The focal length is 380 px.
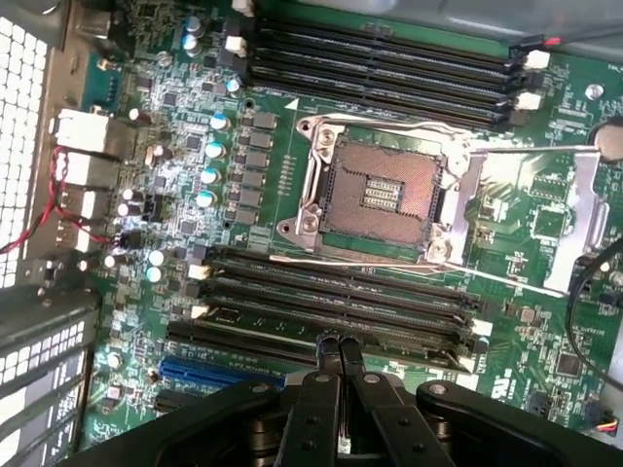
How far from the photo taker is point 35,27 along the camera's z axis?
160 mm

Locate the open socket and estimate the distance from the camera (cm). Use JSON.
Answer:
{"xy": [380, 190], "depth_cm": 20.6}

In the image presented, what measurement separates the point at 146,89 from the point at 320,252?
13.0 centimetres

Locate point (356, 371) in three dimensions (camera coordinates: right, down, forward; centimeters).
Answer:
(1.4, 4.2, 12.0)

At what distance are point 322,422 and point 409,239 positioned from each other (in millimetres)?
137

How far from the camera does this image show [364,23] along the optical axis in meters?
0.200

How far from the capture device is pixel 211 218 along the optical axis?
0.210 m

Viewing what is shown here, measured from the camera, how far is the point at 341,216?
0.206 metres

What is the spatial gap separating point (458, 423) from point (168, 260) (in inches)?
6.63

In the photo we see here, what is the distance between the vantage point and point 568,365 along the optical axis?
20.8 cm

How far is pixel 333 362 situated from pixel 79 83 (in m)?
0.184

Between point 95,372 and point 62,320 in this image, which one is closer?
point 62,320

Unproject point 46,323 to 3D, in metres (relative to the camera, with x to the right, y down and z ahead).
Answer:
(-0.122, 0.039, 0.175)

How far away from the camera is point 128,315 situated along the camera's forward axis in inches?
8.50

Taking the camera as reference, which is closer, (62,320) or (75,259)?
(62,320)

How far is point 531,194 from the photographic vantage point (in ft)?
0.667

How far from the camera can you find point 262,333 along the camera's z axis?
0.211m
